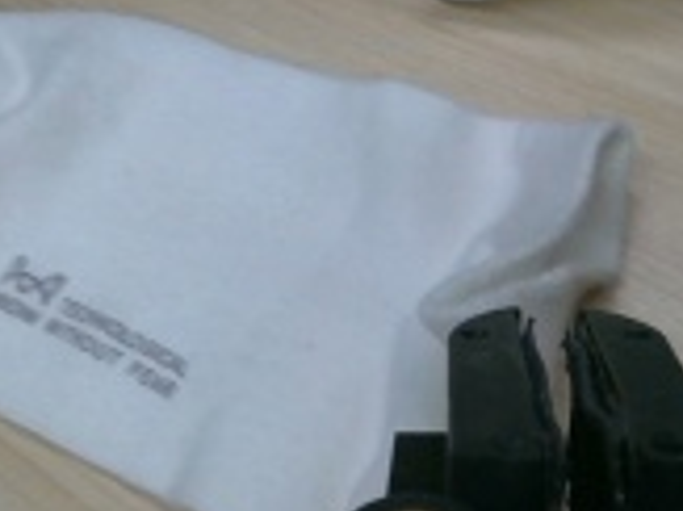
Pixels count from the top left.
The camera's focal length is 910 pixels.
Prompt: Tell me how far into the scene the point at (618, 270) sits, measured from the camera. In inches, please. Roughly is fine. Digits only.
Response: 6

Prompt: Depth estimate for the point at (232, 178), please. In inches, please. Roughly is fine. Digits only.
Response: 7

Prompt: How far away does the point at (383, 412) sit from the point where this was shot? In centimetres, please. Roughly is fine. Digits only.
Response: 13

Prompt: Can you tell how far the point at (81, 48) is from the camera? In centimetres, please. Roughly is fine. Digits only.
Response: 20

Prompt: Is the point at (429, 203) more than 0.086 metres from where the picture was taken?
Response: yes

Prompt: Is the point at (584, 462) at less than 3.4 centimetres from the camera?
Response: no

